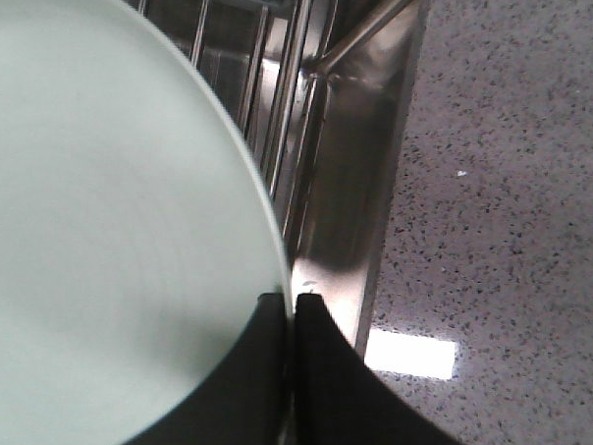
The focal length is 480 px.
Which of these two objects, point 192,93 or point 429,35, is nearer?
point 192,93

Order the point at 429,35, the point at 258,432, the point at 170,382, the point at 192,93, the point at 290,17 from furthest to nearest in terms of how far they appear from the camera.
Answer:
the point at 290,17 > the point at 429,35 > the point at 170,382 > the point at 192,93 > the point at 258,432

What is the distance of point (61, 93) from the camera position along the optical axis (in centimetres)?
14.0

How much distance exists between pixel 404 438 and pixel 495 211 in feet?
0.667

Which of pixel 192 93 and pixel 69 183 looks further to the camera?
pixel 69 183

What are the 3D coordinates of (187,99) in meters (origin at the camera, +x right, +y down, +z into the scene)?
(-0.028, -0.032, 0.126)

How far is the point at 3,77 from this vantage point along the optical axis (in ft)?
0.474

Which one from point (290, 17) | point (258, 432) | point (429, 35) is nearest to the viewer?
point (258, 432)

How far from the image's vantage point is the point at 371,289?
0.783 ft

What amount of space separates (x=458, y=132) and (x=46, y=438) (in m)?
0.212

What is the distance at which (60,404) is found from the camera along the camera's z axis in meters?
0.156

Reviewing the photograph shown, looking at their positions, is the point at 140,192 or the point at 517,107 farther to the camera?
the point at 517,107

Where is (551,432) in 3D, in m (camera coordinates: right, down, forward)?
(0.127, 0.105, 0.252)

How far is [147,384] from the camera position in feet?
0.482

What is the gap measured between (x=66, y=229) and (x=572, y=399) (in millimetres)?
249

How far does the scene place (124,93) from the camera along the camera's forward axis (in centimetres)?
13.3

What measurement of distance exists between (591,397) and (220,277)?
22.2 centimetres

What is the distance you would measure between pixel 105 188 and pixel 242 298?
0.169 feet

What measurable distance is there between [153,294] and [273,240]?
0.044 metres

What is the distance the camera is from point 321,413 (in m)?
0.071

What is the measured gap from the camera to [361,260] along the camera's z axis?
24.6cm

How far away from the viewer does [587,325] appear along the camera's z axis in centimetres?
25.5

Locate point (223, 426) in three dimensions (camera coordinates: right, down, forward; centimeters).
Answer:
(-1.0, 2.7, 6.6)
